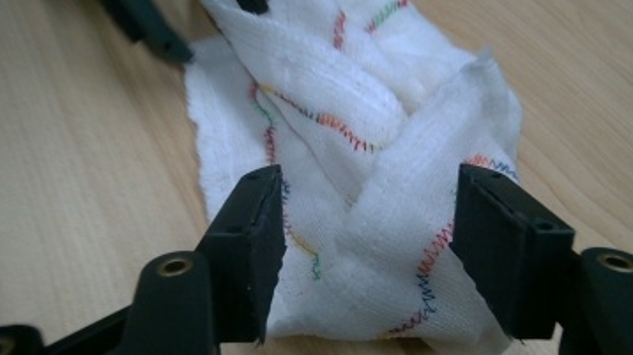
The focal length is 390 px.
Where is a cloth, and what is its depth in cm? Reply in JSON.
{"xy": [336, 90], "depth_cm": 13.3}
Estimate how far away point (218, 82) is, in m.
0.181
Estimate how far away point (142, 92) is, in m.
0.172
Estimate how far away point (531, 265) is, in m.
0.069
